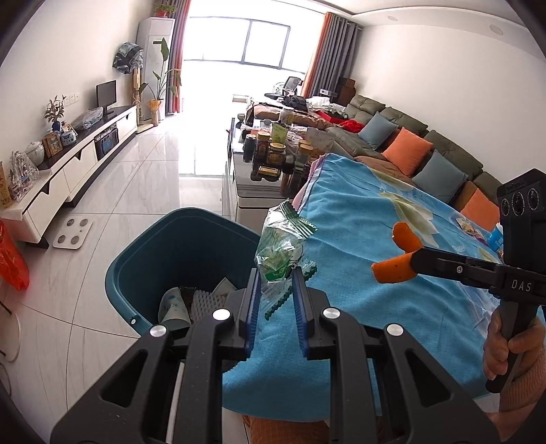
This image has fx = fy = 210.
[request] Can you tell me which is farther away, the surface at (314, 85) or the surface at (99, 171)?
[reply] the surface at (314, 85)
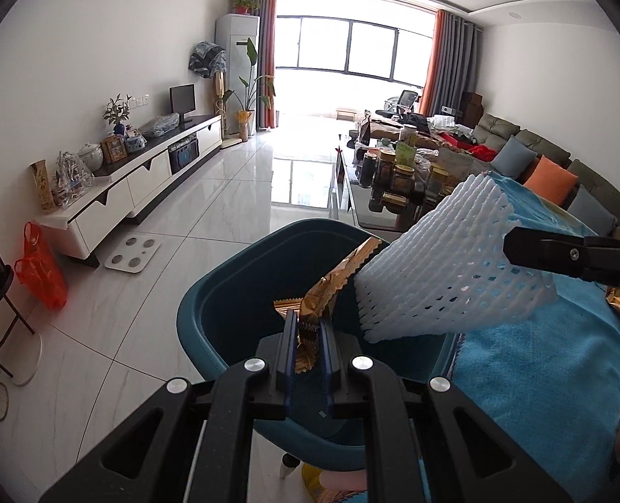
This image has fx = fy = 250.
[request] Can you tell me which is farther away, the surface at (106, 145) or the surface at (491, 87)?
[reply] the surface at (491, 87)
